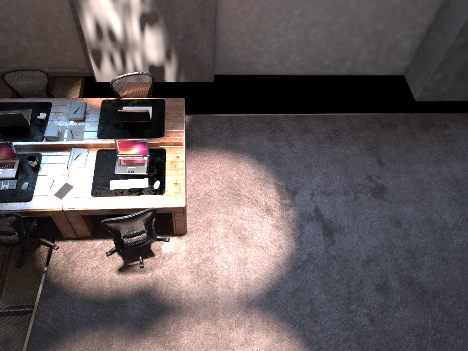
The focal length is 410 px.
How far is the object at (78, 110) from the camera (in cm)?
534.1
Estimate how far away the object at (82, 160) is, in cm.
488.7
